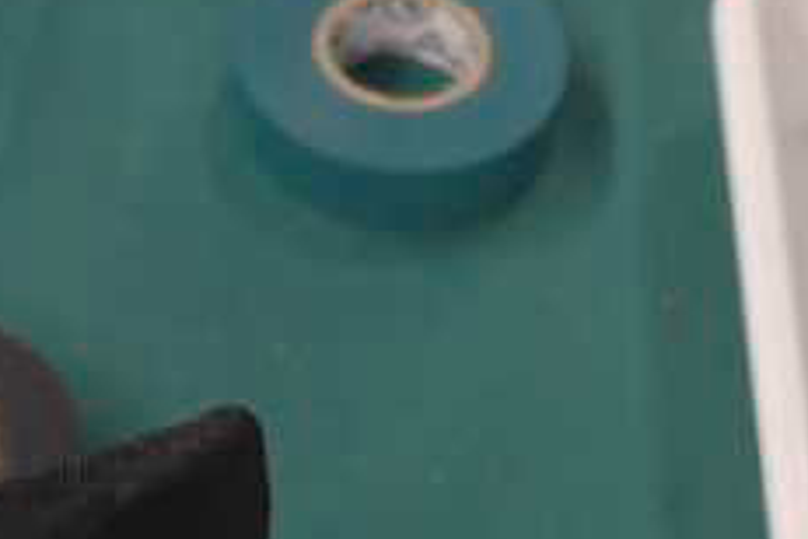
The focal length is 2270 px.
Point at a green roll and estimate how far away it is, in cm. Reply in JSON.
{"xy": [404, 64], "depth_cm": 48.6}
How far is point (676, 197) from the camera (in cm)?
48.1
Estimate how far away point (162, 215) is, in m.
0.456
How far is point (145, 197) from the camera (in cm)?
45.8
